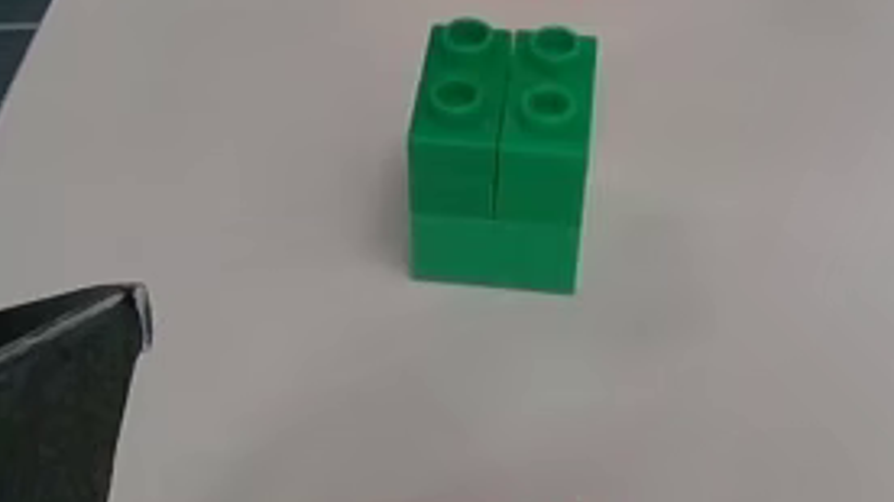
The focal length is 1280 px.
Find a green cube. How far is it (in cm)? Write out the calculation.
Location: (549, 114)
Edges: (538, 220), (555, 26)
Apparent span = √((555 - 538)² + (220 - 26)²) = 195 px
Physical span ≈ 3.4 cm
Distance from the camera = focal length × physical span / apparent span = 1280 × 3.4 / 195 = 22.3 cm
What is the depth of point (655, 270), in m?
0.238
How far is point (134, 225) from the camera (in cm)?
24.0
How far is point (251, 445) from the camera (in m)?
0.208
